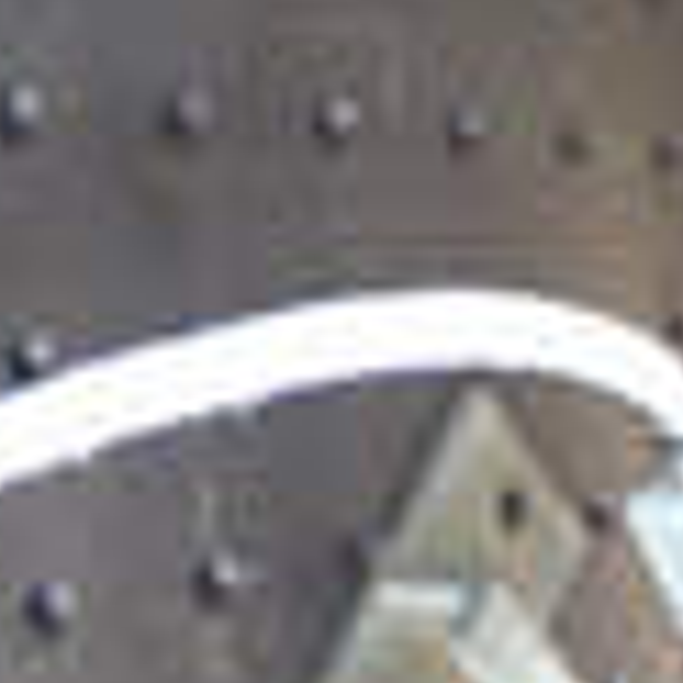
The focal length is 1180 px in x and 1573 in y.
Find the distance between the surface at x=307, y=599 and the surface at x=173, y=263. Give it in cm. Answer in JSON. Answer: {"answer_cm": 4.2}
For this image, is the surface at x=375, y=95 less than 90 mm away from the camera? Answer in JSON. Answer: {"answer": false}
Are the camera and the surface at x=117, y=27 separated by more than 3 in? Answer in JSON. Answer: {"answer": true}
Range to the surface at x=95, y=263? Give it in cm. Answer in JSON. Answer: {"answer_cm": 15.9}
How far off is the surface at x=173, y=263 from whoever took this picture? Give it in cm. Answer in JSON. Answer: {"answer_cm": 16.5}
